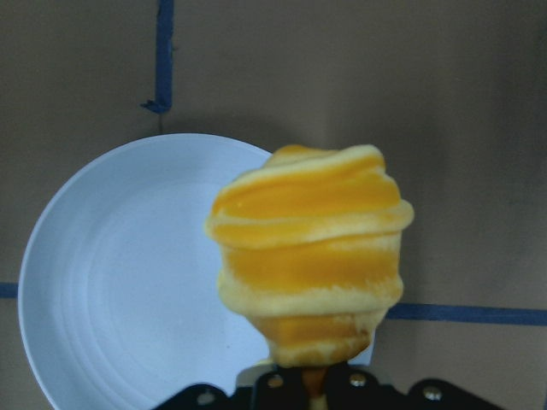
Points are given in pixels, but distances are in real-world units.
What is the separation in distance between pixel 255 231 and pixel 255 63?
153mm

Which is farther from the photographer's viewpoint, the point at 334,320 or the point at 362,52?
the point at 362,52

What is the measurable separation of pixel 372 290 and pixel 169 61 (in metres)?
0.191

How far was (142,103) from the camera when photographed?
240 mm

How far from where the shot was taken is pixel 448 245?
9.36 inches

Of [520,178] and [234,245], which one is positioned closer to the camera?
[234,245]

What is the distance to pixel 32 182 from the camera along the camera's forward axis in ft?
0.814

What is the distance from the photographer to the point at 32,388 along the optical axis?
261mm

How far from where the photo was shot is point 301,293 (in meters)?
0.106

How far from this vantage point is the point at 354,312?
0.355 ft

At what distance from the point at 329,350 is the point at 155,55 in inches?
7.91

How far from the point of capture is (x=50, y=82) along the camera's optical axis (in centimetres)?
24.2

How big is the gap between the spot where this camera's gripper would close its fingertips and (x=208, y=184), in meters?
0.114

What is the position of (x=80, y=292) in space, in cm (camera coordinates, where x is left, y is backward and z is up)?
(11.9, -24.3, -5.4)

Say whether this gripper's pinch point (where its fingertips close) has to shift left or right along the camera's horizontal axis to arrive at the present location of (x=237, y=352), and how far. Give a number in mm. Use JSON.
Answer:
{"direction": "left", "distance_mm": 35}

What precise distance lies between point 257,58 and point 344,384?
186 mm

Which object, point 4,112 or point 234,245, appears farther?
point 4,112

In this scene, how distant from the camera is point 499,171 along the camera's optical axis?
23.3 centimetres

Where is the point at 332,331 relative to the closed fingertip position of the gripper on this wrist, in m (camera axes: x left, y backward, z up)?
(-0.004, 0.051, 0.023)

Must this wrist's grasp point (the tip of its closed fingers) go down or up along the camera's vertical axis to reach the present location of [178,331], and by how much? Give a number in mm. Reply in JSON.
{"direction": "down", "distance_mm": 21}

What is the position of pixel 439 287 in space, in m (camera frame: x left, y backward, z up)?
(-0.099, -0.240, -0.050)

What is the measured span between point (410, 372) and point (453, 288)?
0.193 feet

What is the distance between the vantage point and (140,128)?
0.241 meters

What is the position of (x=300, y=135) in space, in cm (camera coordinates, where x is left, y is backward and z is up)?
(-1.5, -23.6, 4.1)

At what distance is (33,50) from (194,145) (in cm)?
12.2
